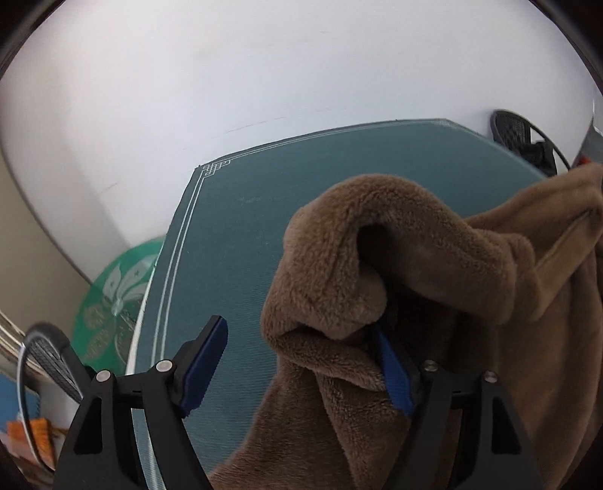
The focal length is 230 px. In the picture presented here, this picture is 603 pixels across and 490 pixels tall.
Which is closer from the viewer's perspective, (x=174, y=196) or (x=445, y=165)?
(x=445, y=165)

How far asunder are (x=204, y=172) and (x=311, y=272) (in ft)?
1.72

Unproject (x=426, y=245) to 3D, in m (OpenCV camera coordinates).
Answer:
(0.048, -0.004, 0.077)

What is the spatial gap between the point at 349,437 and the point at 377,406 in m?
0.02

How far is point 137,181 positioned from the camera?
0.52 meters

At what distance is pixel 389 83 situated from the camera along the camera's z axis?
0.48 m

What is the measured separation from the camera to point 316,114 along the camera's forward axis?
20.64 inches

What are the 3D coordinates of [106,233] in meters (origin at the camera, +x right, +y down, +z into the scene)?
(-0.645, -0.073, 0.581)

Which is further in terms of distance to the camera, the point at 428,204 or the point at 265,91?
the point at 265,91

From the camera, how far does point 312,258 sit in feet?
0.24

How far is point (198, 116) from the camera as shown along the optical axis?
0.46 meters

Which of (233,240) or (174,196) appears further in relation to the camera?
(174,196)

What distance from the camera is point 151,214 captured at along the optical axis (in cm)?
59.6

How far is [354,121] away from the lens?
0.55m

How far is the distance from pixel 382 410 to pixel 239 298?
170mm

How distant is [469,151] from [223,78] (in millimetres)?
586

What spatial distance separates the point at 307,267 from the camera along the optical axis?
0.07 metres

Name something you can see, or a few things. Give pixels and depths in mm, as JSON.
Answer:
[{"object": "green table", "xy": [241, 233], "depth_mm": 294}, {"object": "brown fleece garment", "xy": [396, 233], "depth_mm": 79}, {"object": "flower emblem", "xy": [113, 298], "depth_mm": 496}]
